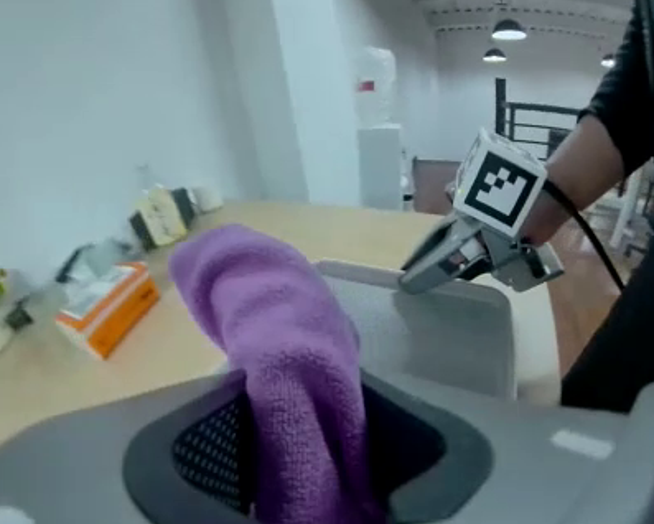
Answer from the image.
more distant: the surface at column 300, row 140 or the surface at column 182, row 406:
surface at column 300, row 140
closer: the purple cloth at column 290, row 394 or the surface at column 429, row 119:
purple cloth at column 290, row 394
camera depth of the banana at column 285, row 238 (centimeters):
Not in this picture.
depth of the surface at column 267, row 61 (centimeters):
78
